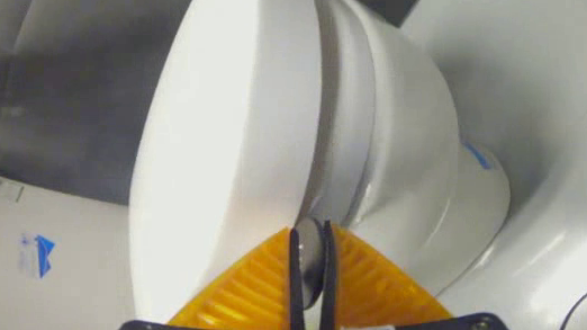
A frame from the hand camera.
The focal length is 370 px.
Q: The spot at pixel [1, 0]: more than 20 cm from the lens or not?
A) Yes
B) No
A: A
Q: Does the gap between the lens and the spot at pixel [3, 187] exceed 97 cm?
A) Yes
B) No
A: B
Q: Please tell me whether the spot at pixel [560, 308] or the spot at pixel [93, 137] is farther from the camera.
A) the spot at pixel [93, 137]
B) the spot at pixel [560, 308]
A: A
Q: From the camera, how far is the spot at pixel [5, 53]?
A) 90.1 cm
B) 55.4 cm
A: B
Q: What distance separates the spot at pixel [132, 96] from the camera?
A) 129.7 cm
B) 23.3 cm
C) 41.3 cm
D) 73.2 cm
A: D
